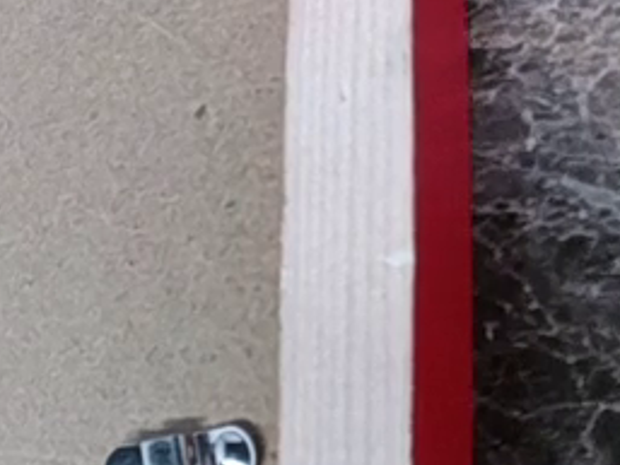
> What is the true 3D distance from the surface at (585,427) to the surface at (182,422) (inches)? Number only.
2.1
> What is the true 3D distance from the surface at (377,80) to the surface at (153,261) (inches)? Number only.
1.8
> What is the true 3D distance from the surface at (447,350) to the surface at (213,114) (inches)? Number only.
1.9
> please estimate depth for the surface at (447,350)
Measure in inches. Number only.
3.6
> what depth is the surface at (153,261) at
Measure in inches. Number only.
4.6
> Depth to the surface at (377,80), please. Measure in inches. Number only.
3.6
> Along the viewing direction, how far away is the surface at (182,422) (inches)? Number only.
4.3
